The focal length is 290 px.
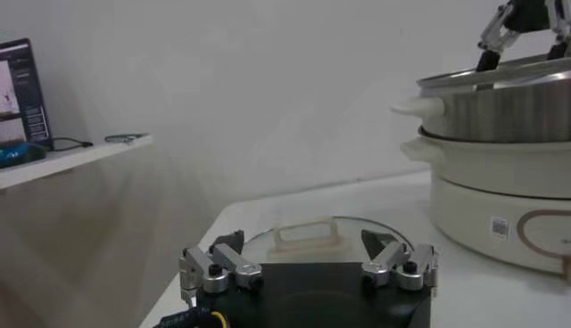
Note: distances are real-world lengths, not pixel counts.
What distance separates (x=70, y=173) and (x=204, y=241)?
52.5cm

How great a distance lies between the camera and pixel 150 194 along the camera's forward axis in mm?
801

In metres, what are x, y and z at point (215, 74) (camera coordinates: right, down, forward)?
(-0.175, -0.222, 0.704)

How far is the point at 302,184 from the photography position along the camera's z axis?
74.5 cm

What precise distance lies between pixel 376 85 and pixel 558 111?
1.425 ft

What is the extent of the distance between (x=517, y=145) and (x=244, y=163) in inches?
22.61

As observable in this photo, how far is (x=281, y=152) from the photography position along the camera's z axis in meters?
0.733

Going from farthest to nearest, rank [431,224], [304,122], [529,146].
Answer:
[304,122]
[431,224]
[529,146]

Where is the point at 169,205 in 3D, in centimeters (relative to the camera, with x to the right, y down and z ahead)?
(-32.5, 10.6, 80.2)

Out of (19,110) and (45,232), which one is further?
(45,232)

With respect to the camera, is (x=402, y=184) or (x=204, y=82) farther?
(x=204, y=82)

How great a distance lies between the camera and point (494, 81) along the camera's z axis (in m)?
0.290

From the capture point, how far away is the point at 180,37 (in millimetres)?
692

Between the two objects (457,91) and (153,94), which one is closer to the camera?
(457,91)

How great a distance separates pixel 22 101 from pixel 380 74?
2.735 ft

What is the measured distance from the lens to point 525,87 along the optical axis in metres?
0.271

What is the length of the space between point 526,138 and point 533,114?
0.93 inches

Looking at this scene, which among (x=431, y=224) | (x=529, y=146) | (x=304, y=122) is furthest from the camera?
(x=304, y=122)

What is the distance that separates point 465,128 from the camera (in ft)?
1.089

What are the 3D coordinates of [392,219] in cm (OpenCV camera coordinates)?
(17.7, 9.0, 50.0)

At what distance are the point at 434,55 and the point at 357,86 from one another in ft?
0.583

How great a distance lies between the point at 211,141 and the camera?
0.745 m

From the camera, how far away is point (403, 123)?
2.250ft
